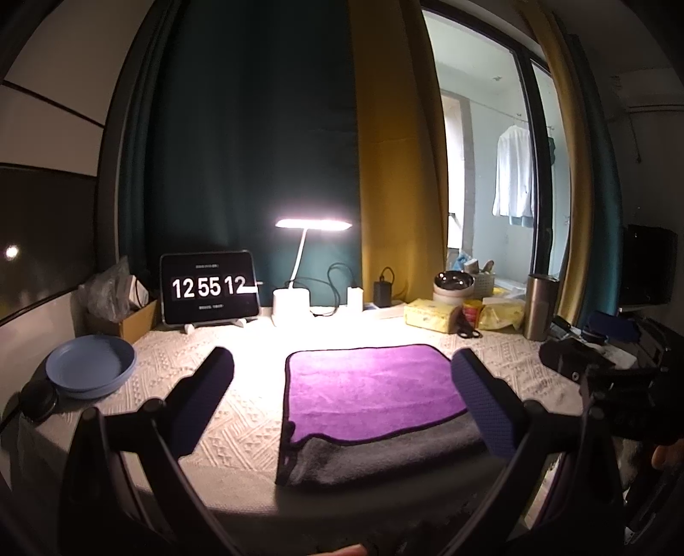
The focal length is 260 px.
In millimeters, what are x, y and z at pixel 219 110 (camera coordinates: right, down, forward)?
(-330, -452, 555)

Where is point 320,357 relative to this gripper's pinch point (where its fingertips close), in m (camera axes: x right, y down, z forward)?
(-0.037, 0.120, 0.346)

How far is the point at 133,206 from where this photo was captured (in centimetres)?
52.0

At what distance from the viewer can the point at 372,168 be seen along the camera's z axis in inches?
27.18

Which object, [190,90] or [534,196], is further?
[534,196]

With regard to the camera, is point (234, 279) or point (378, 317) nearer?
point (234, 279)

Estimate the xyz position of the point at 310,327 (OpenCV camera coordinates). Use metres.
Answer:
(-0.073, 0.126, 0.625)

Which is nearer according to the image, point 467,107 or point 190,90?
point 190,90

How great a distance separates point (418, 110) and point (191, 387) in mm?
789

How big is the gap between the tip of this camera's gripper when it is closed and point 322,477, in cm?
17.5

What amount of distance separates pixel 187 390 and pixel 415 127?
76.1 centimetres

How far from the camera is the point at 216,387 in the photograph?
89 millimetres

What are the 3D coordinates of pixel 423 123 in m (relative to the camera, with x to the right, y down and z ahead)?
(0.241, -0.437, 0.633)

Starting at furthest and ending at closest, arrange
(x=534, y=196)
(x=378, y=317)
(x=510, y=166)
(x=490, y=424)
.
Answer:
1. (x=510, y=166)
2. (x=534, y=196)
3. (x=378, y=317)
4. (x=490, y=424)

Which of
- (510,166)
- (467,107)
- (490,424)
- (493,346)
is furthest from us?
(467,107)

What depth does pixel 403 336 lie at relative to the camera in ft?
1.91

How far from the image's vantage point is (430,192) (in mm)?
696

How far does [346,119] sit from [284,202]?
29.1 cm

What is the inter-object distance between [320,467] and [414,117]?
2.584ft

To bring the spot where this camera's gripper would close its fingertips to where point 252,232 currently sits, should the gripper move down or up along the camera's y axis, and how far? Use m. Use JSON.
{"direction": "up", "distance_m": 0.152}

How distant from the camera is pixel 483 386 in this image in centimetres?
7.8

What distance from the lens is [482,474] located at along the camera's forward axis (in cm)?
19.4

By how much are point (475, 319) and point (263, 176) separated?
0.66 metres

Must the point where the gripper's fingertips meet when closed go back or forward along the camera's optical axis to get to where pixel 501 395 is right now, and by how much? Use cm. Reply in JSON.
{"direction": "back", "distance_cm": 6.0}

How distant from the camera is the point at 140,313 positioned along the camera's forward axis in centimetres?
44.7

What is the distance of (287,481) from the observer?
0.626 ft

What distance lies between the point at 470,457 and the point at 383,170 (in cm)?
69.9
